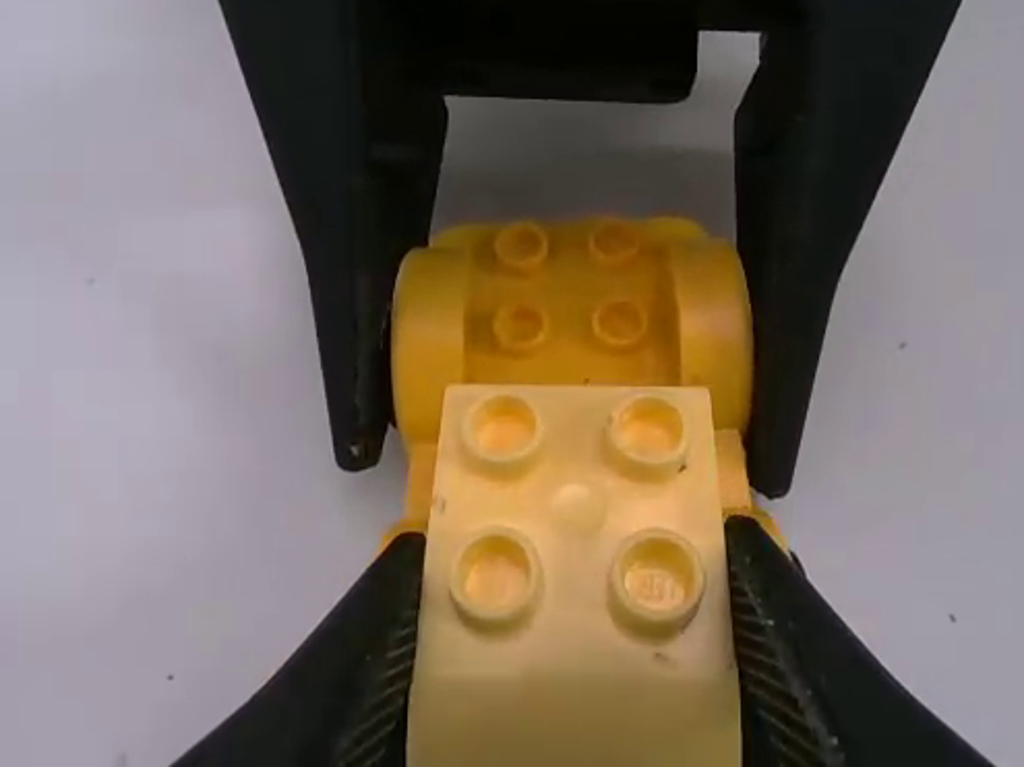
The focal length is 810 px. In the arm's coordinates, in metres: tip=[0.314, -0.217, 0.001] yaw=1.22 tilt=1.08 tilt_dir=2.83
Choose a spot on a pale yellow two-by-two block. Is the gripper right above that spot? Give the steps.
Pale yellow two-by-two block: pixel (574, 685)
Going straight down, the gripper lands at: (570, 571)
Gap right in the image ≈ 0.001 m
Gap up in the image ≈ -0.015 m
Image right, in the arm's axes = (cos(yaw), sin(yaw)) = (cos(1.22), sin(1.22)) = (0.344, 0.939)
Image up, in the arm's axes = (-sin(yaw), cos(yaw)) = (-0.939, 0.344)
Move = gap right × image right + gap up × image up = 0.001 × (0.344, 0.939) + (-0.015) × (-0.939, 0.344) = (0.014, -0.004) m
Goal = tip + move = (0.314, -0.217) + (0.014, -0.004) = (0.328, -0.221) m
Distance to move = √(0.014² + (-0.004)²) = 0.015 m
Lined up (within 0.02 m)? 0.015 < 0.02, so yes
